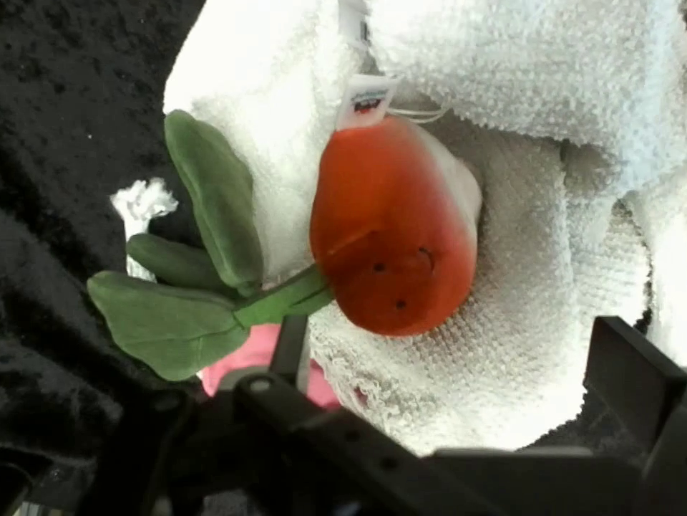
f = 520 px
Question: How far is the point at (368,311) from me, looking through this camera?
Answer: 188 millimeters

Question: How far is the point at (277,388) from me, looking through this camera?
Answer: 114 millimeters

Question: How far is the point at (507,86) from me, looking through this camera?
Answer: 170 millimeters

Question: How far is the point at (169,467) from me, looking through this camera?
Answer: 90 millimeters

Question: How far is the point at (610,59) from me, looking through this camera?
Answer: 168 millimeters

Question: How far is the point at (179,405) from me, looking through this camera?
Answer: 106 millimeters

